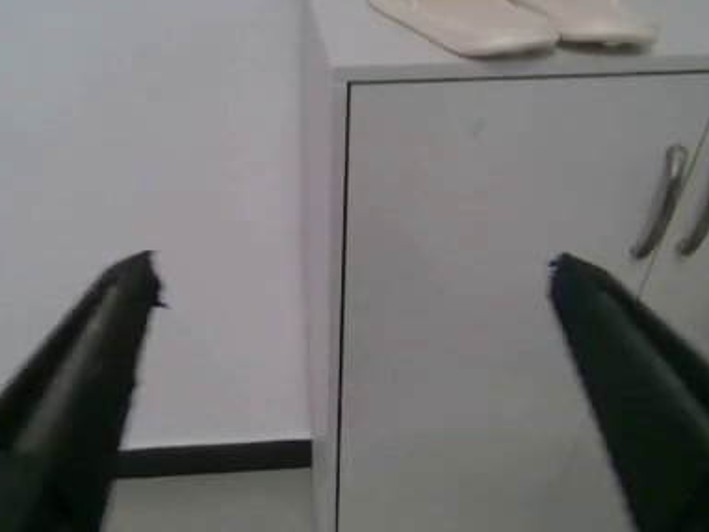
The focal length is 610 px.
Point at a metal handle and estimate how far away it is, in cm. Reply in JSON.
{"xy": [678, 154], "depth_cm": 36.3}
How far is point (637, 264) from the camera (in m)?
0.416
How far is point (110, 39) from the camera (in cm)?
52.3
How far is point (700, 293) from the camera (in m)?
0.440
